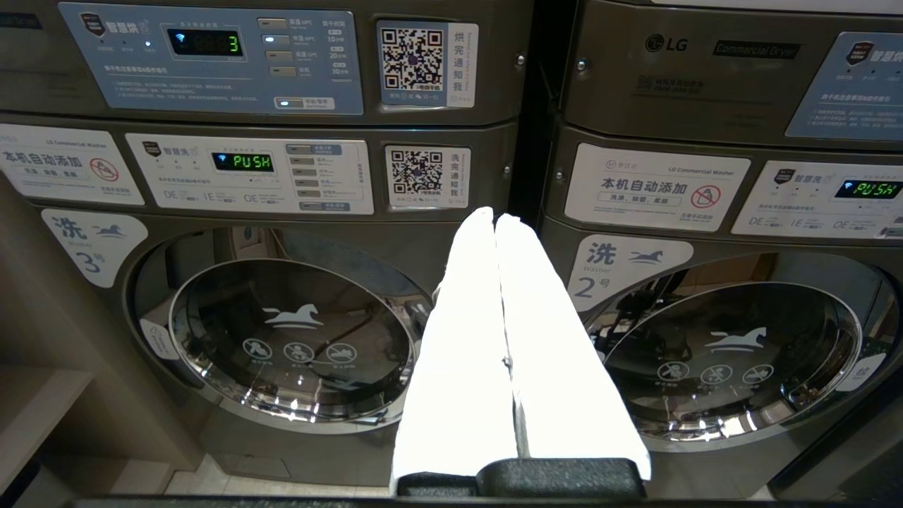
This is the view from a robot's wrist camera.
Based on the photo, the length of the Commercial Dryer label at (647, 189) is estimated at 19 cm.
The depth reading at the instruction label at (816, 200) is 54 cm.
